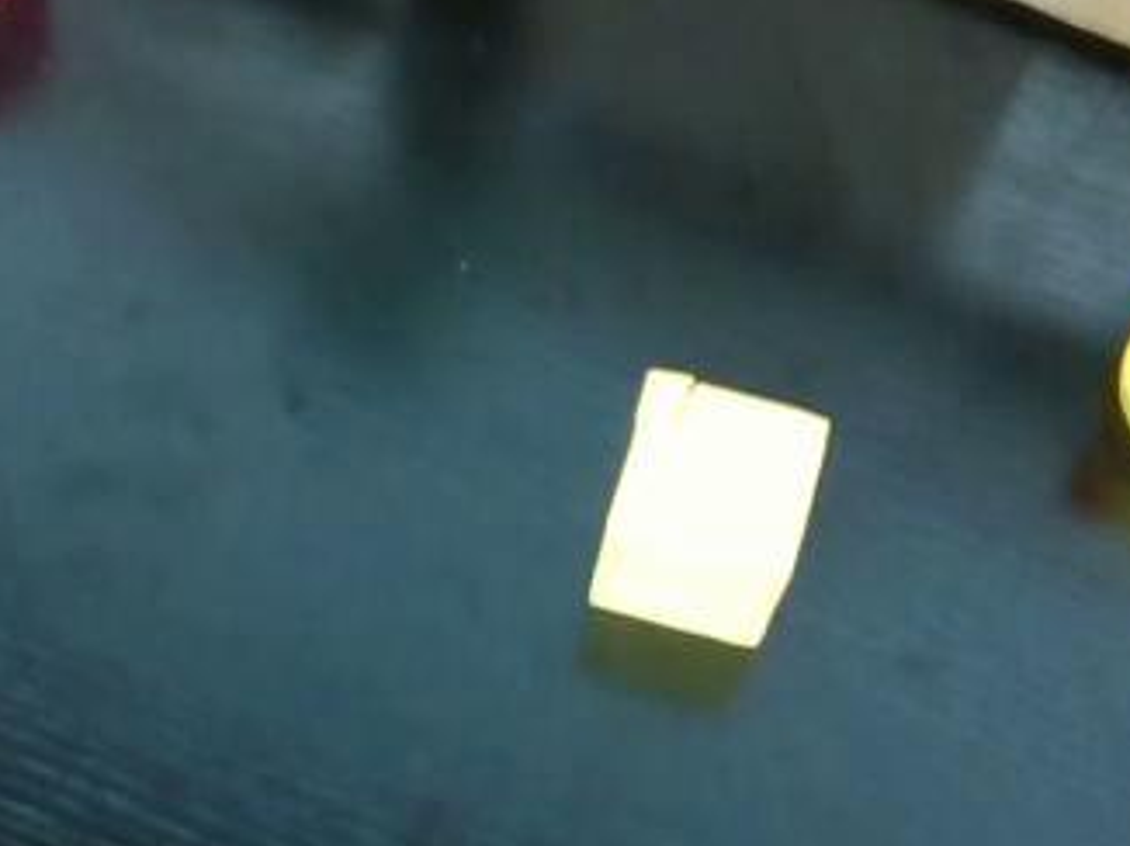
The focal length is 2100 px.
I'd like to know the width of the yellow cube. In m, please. approximately 0.035 m
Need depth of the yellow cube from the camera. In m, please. approximately 0.388 m
